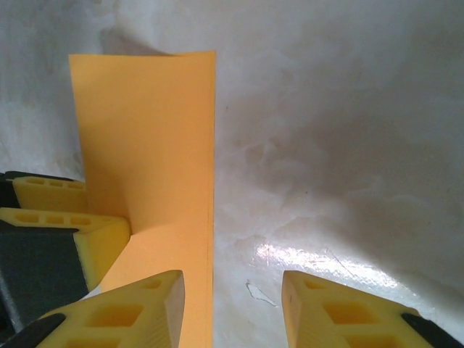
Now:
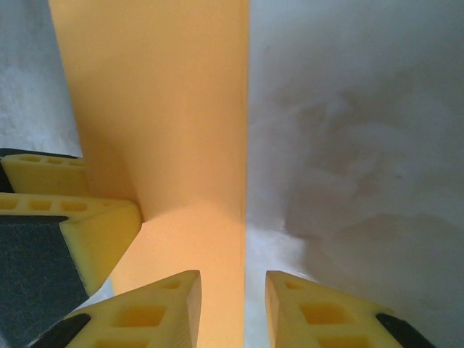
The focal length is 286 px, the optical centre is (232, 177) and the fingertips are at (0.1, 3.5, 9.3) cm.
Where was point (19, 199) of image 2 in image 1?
[39, 215]
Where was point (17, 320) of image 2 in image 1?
[34, 308]
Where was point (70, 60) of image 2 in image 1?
[84, 110]
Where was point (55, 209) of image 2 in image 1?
[67, 223]
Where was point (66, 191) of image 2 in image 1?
[66, 208]
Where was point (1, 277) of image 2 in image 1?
[26, 273]
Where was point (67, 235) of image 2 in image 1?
[78, 243]
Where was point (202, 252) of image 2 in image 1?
[176, 257]
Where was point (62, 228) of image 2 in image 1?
[75, 237]
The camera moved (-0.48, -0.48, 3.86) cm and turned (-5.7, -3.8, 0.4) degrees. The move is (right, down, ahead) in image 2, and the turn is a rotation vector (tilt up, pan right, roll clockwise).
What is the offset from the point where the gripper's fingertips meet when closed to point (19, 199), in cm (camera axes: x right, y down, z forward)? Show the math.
In image 1: (39, 215)
Lens distortion: small
Corrected for the turn = (39, 215) rotated by (5.7, 3.8, -0.4) degrees = (67, 187)
Parallax in x = 67 - 19 = 48 px
Pixels from centre = 67 - 232 = -165 px
Depth = (focal length * move right - pixels from centre * move ahead) / parallax = (286 * (-0.48) - (-165) * 3.86) / 48 = (-137.28 - (-636.9)) / 48 = 499.62 / 48 = 10.4 cm
Right of the camera: about -7.9 cm
Down from the camera: about 0.8 cm
From the fingertips = (right, down, depth) - fingertips = (-7.9, 0.8, 10.4) - (0.1, 3.5, 9.3) = (-8.0, -2.7, 1.1) cm
Is that point where the fingertips would close? no
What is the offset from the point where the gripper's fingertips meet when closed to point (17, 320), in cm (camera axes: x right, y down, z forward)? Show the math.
In image 1: (34, 308)
Lens distortion: small
Corrected for the turn = (34, 308) rotated by (5.7, 3.8, -0.4) degrees = (68, 272)
Parallax in x = 68 - 17 = 51 px
Pixels from centre = 68 - 232 = -164 px
Depth = (focal length * move right - pixels from centre * move ahead) / parallax = (286 * (-0.48) - (-164) * 3.86) / 51 = (-137.28 - (-633.04)) / 51 = 495.76 / 51 = 9.7 cm
Right of the camera = (x - centre x) * depth / focal length = (17 - 232) * 9.7 / 286 = -7.3 cm
Down from the camera = (y - centre y) * depth / focal length = (320 - 177) * 9.7 / 286 = 4.8 cm
From the fingertips = (right, down, depth) - fingertips = (-7.3, 4.8, 9.7) - (0.1, 3.5, 9.3) = (-7.4, 1.3, 0.4) cm
Is that point where the fingertips would close? no
